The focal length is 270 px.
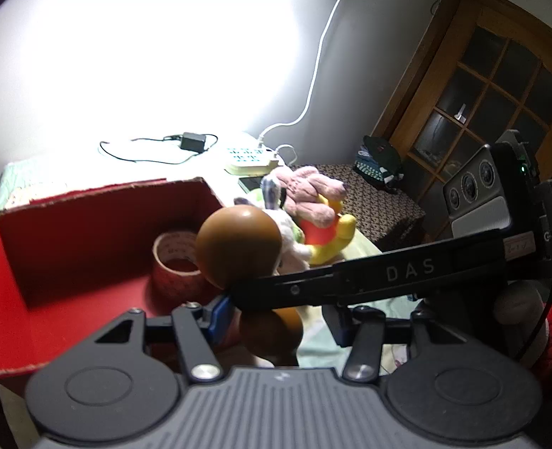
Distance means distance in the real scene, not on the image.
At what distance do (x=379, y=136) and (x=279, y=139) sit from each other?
0.67 metres

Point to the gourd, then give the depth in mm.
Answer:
(238, 251), 148 mm

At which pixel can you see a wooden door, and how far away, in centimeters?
(489, 100), 100.8 centimeters

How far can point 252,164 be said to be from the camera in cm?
63.2

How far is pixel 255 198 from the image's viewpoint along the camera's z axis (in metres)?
0.46

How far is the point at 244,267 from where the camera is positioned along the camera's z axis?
0.15m

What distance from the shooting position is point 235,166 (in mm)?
608

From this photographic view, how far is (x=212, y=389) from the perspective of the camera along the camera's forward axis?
55 mm

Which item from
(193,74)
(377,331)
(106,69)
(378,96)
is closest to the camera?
(377,331)

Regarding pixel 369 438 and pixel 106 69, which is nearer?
pixel 369 438

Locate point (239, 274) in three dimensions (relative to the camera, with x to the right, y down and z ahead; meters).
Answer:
(-0.020, 0.028, 0.150)

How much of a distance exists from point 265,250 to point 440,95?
1.51 metres

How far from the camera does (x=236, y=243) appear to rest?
0.15m

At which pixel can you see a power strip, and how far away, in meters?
(253, 161), 0.643 meters

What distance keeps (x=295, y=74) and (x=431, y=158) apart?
3.012 feet

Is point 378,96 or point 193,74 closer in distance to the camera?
point 193,74

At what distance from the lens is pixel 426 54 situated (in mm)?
1078

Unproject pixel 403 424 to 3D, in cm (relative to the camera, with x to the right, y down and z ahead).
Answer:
(2.6, 4.1, 4.1)

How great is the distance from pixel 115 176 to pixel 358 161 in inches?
41.96

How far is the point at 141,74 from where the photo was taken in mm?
503
